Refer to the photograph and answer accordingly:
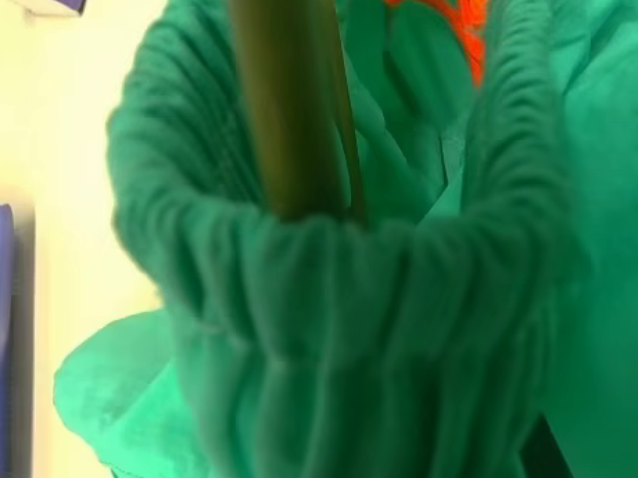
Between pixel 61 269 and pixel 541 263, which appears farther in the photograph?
pixel 61 269

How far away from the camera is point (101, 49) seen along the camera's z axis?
0.379 m

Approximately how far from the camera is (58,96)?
41.1 centimetres

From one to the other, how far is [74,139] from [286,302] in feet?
1.253

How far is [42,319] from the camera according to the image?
37.9 centimetres

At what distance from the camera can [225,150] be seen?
0.225 feet

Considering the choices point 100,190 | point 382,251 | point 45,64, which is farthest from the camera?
point 45,64

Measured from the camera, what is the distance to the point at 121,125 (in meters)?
0.066

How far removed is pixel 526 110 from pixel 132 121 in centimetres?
4.9

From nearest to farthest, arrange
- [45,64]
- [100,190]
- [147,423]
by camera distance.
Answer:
[147,423] < [100,190] < [45,64]

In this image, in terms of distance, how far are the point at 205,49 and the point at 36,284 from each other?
1.241 feet

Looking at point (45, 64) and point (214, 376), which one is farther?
point (45, 64)

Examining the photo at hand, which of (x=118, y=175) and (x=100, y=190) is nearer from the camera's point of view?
(x=118, y=175)

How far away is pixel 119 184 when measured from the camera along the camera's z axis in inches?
2.42

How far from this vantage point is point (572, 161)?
118 mm

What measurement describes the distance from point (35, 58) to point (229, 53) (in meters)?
0.455

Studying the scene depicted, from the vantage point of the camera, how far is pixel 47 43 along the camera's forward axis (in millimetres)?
435

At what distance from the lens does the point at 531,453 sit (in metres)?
0.066

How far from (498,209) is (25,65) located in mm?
497

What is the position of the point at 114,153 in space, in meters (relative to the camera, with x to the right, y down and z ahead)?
(-0.024, -0.010, 0.064)

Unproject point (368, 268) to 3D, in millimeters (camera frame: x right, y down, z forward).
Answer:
(5, 3, 54)

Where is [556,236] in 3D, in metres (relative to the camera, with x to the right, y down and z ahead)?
(0.027, 0.000, 0.061)
